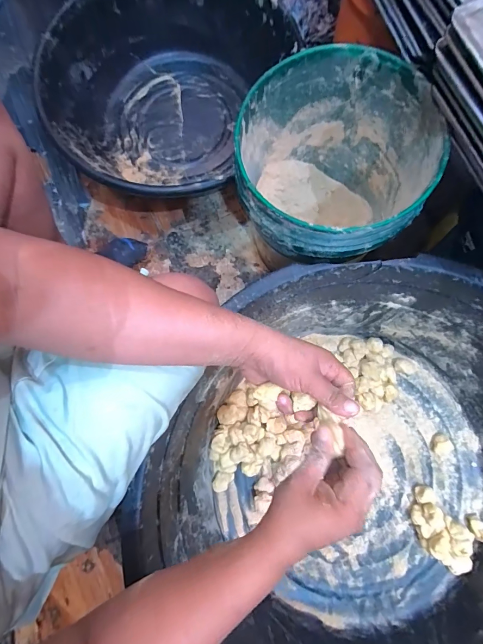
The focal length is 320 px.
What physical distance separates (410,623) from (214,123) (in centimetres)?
113.5

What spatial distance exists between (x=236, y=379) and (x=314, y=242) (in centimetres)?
31.6

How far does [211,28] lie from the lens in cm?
79.0

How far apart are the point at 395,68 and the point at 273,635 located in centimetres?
87.9

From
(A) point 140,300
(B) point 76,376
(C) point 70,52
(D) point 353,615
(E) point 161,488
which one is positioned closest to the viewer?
(A) point 140,300

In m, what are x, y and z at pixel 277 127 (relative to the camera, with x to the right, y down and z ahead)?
(0.065, -0.349, 0.580)

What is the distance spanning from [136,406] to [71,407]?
0.195 ft

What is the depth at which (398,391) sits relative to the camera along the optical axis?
682 millimetres

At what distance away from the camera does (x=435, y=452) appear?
0.643 meters

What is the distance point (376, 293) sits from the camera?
1.774ft

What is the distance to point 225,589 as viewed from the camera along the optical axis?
0.281 m

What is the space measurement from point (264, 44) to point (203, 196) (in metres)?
0.374

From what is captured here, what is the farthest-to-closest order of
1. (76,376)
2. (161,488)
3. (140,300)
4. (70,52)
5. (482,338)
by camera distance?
(70,52), (482,338), (161,488), (76,376), (140,300)

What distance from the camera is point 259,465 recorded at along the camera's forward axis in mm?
642

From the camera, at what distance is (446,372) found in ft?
2.113

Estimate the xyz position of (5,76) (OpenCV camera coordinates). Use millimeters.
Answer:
(-643, -668, 879)

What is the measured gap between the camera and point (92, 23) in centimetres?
76.1

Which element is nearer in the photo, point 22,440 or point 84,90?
point 22,440

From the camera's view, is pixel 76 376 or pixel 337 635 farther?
pixel 337 635

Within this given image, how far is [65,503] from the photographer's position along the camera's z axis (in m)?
0.307

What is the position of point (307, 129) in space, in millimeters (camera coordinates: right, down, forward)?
(125, -363, 610)

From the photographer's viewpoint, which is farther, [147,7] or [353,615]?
[147,7]

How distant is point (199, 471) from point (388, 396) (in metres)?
0.401
